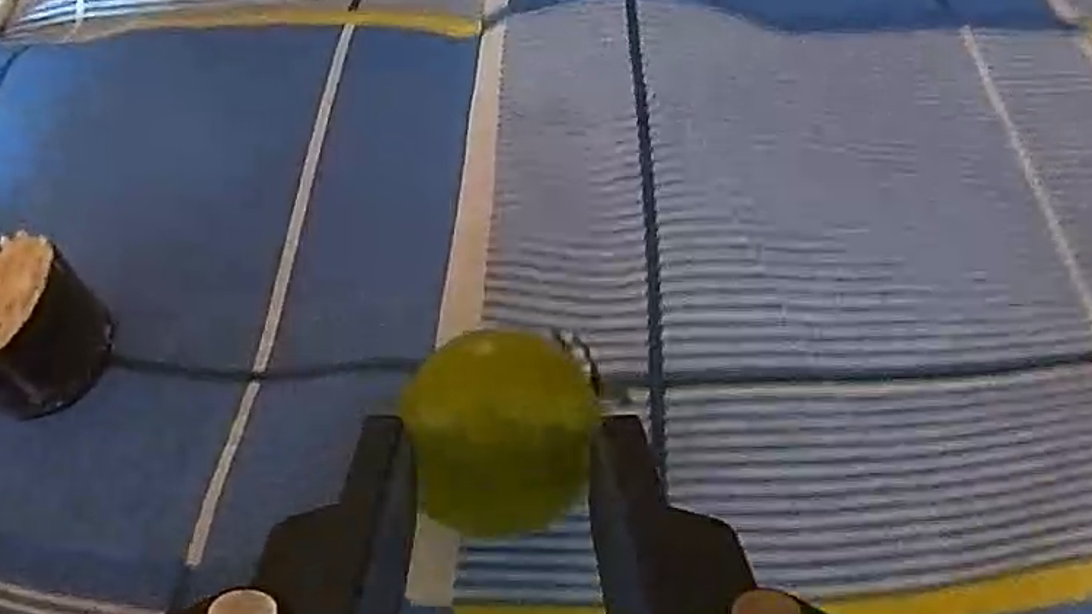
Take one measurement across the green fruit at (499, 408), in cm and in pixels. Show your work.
Physical size ≈ 3.1 cm
Edge pixels: (480, 330), (528, 529)
Size in pixels = √((528 - 480)² + (529 - 330)²) = 205 px
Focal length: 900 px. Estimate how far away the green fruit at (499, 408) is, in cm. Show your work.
Depth = focal length × physical size / size in pixels = 900 × 3.1 / 205 = 13.6 cm
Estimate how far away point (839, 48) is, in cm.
22.0
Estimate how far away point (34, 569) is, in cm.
13.9
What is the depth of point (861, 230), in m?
0.178
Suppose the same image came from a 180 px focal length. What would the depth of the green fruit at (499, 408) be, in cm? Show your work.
Depth = focal length × physical size / size in pixels = 180 × 3.1 / 205 = 2.7 cm
